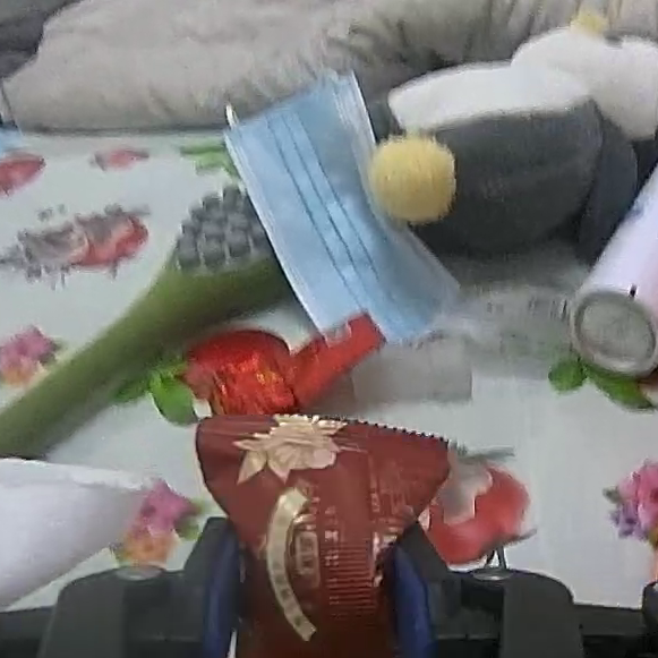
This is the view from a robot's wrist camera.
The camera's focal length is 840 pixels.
The yellow pompom near x=409, y=169 has a width of 5.0 cm.
Of the two, the yellow pompom near x=409, y=169 and the white cloth near x=7, y=527, the one nearest the camera is the white cloth.
